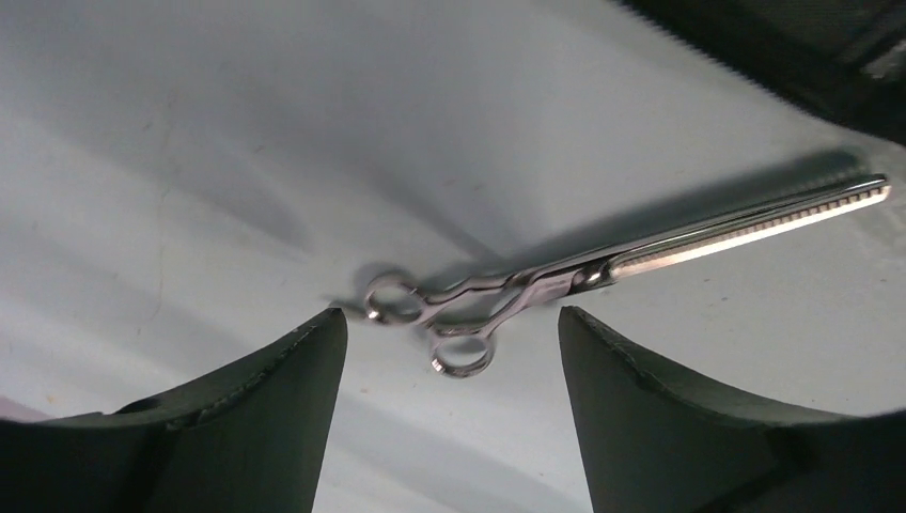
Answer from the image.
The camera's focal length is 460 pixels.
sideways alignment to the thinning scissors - right by 4 cm
